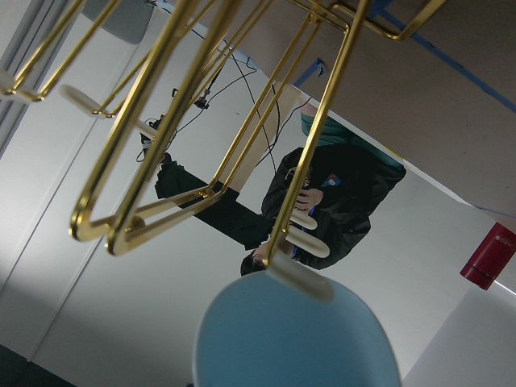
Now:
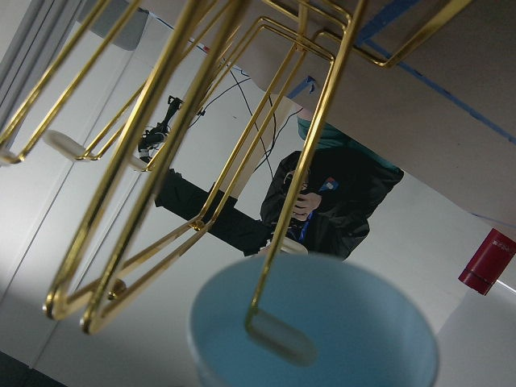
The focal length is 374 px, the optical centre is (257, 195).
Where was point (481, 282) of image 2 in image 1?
[483, 277]
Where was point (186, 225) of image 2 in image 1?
[195, 193]
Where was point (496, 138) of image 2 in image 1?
[507, 115]
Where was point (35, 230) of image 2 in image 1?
[35, 222]
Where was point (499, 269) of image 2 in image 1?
[501, 265]
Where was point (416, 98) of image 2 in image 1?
[427, 75]
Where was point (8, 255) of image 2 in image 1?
[8, 246]
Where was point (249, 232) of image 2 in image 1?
[250, 226]
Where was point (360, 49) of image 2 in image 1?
[373, 22]
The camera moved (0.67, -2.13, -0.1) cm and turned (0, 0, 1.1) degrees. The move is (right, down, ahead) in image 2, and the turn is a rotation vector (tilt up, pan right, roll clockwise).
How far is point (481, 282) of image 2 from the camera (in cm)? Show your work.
In image 1: (483, 277)
Lens distortion: small
Corrected for the turn = (483, 277) rotated by (0, 0, -1.1) degrees = (485, 273)
Shift in y = 273 - 282 = -9 px, too small to triangulate
Depth ~ 80.8 cm
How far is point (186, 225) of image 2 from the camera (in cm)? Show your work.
In image 1: (195, 193)
Lens distortion: small
Corrected for the turn = (195, 193) rotated by (0, 0, -1.1) degrees = (195, 194)
Shift in y = 194 - 225 = -31 px
Pixels from centre = 194 - 195 = -1 px
Depth = (focal length * move down - pixels from centre * move ahead) / shift = (374 * (-2.13) - (-1) * (-0.1)) / (-31) = (-796.62 - 0.1) / (-31) = -796.72 / (-31) = 25.7 cm
